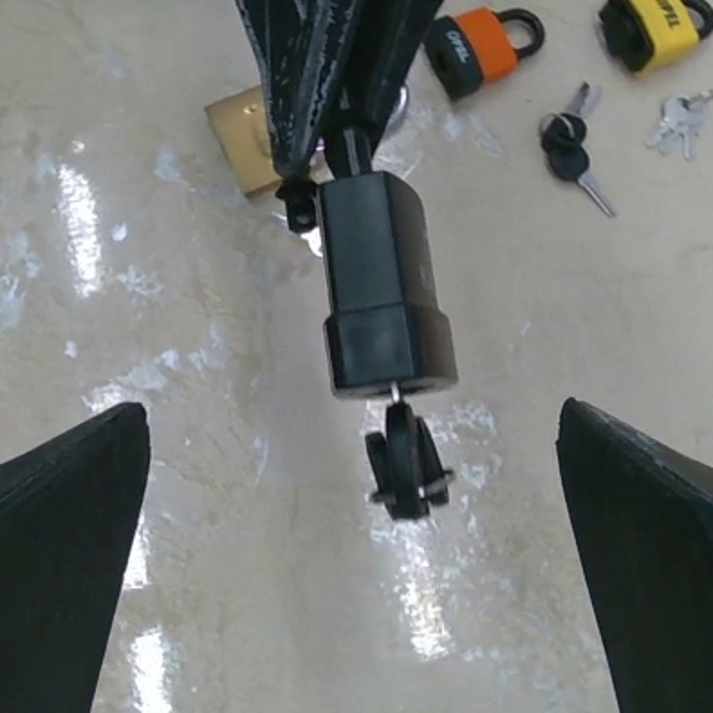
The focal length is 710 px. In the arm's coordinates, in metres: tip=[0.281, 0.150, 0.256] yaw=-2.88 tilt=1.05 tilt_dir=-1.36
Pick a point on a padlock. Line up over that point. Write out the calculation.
Padlock: at (472, 51)
Going straight down, the gripper lands at: (313, 441)
Gap right in the image ≈ 0.087 m
Gap up in the image ≈ 0.221 m
Image right, in the arm's axes = (cos(yaw), sin(yaw)) = (cos(-2.88), sin(-2.88)) = (-0.966, -0.259)
Image up, in the arm's axes = (-sin(yaw), cos(yaw)) = (0.259, -0.966)
Move = gap right × image right + gap up × image up = 0.087 × (-0.966, -0.259) + 0.221 × (0.259, -0.966) = (-0.027, -0.236) m
New position = tip + move = (0.281, 0.150) + (-0.027, -0.236) = (0.254, -0.086) m
Length of the move = √((-0.027)² + (-0.236)²) = 0.238 m
Lined up before moving (within 0.02 m)? 0.238 ≥ 0.02, so no
